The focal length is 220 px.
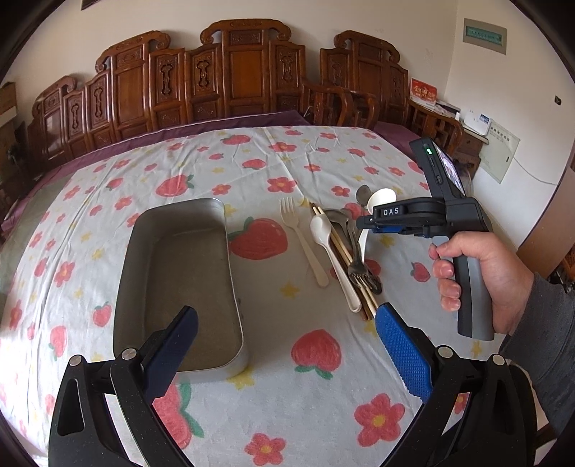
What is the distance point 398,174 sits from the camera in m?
0.472

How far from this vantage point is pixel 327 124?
88.7 cm

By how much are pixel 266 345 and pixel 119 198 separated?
0.412 metres

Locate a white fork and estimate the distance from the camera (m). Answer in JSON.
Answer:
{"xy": [305, 244], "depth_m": 0.295}

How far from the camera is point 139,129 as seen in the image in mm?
957

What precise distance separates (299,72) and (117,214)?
124.6cm

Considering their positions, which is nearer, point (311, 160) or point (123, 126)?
point (311, 160)

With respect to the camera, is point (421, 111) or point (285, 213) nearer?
point (285, 213)

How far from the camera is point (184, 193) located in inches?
14.36

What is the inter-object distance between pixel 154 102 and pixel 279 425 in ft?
4.715

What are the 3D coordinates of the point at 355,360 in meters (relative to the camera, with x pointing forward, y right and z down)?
(0.194, 0.069, 0.117)

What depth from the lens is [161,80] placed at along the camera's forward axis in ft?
2.749

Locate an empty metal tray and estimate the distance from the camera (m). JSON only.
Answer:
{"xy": [179, 269], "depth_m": 0.252}

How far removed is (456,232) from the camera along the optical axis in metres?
0.159

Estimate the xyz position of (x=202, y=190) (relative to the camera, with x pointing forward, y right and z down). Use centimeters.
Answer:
(37.4, -15.3, -9.9)

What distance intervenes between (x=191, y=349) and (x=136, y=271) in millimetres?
112

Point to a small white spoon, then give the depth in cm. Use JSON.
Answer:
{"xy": [330, 252], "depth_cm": 27.9}

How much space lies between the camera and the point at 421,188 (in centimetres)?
43.9

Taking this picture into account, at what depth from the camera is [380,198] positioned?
0.333 meters

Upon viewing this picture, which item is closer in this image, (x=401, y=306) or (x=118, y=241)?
(x=401, y=306)
